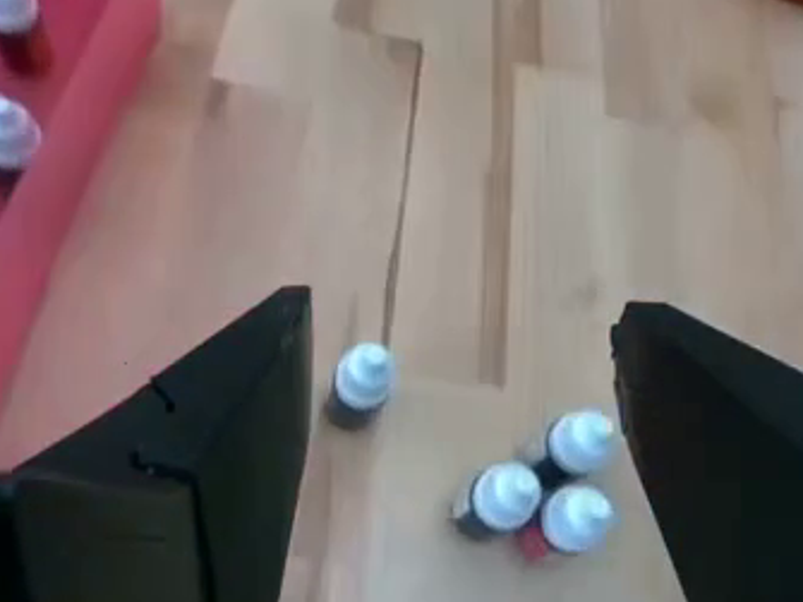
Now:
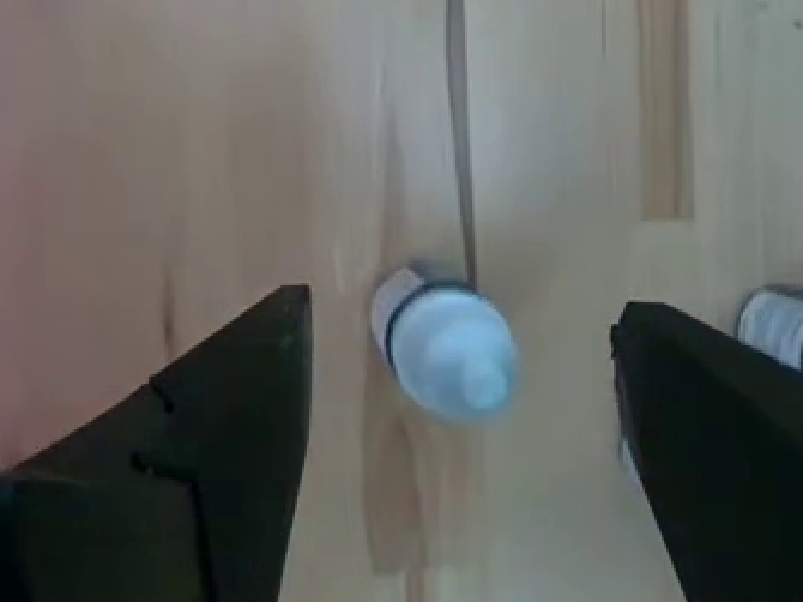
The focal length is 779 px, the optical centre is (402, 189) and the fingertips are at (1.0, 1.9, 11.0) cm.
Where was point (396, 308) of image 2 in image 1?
[342, 404]
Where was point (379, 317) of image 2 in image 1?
[333, 394]
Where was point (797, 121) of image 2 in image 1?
[562, 352]
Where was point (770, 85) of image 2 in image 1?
[548, 332]
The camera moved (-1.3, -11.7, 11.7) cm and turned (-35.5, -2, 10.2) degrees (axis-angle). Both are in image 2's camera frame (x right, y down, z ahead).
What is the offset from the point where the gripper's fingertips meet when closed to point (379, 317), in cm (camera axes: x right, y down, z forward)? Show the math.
Same point in image 1: (333, 394)
Lens distortion: small
With the camera's turn undone = (333, 394) rotated by (35.5, 2, -10.2) degrees = (353, -96)
Shift in y = -96 - 317 = -413 px
Pixels from centre = -96 - 189 = -285 px
Depth = (focal length * move down - pixels from centre * move ahead) / shift = (779 * (-11.7) - (-285) * 11.7) / (-413) = (-9114.3 - (-3334.5)) / (-413) = -5779.8 / (-413) = 14.0 cm
Right of the camera = (x - centre x) * depth / focal length = (379 - 402) * 14.0 / 779 = -0.4 cm
Down from the camera = (y - centre y) * depth / focal length = (317 - 189) * 14.0 / 779 = 2.3 cm
Offset = (right, down, depth) - fingertips = (-0.4, 2.3, 14.0) - (1.0, 1.9, 11.0) = (-1.4, 0.4, 3.0) cm
Would the fingertips close on that exact spot? no
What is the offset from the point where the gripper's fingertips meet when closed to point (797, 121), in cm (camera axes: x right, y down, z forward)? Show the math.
Same point in image 1: (562, 352)
Lens distortion: small
With the camera's turn undone = (562, 352) rotated by (35.5, 2, -10.2) degrees = (588, -189)
Shift in y = -189 - 121 = -310 px
Pixels from centre = -189 - 189 = -378 px
Depth = (focal length * move down - pixels from centre * move ahead) / shift = (779 * (-11.7) - (-378) * 11.7) / (-310) = (-9114.3 - (-4422.6)) / (-310) = -4691.7 / (-310) = 15.1 cm
Right of the camera = (x - centre x) * depth / focal length = (797 - 402) * 15.1 / 779 = 7.7 cm
Down from the camera = (y - centre y) * depth / focal length = (121 - 189) * 15.1 / 779 = -1.3 cm
Offset = (right, down, depth) - fingertips = (7.7, -1.3, 15.1) - (1.0, 1.9, 11.0) = (6.7, -3.2, 4.1) cm
Would the fingertips close on that exact spot? no
